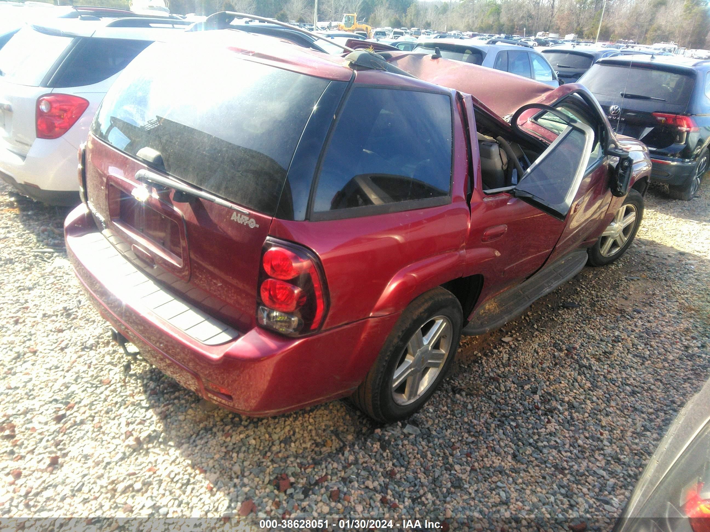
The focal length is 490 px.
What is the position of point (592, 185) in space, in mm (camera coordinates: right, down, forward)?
(1798, -608, 3721)

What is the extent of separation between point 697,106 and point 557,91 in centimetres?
440

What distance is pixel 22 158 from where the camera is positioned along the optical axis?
166 inches

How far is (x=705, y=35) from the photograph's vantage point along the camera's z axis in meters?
44.4

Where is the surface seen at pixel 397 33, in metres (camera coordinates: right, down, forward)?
(3.61, -20.01, 42.28)

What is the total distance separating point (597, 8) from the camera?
49.6m

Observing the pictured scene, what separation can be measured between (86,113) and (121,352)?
2.33m

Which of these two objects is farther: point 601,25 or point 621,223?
point 601,25

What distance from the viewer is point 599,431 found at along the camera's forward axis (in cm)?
279

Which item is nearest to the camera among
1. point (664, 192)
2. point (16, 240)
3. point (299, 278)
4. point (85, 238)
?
point (299, 278)

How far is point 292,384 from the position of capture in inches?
80.0

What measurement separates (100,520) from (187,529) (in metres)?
0.36

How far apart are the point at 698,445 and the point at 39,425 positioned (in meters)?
2.82

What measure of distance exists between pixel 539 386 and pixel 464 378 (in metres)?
0.48

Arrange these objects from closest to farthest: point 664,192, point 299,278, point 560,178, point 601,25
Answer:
1. point 299,278
2. point 560,178
3. point 664,192
4. point 601,25

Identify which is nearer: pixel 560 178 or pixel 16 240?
pixel 560 178

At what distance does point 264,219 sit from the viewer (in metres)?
1.93

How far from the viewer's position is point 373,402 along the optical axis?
2.45 m

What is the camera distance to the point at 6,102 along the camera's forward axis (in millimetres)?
4199

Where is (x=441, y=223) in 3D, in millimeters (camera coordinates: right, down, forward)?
(426, -207, 2410)

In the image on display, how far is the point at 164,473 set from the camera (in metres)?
2.26

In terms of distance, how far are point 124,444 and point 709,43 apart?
58.0 m

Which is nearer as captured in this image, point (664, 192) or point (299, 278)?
point (299, 278)
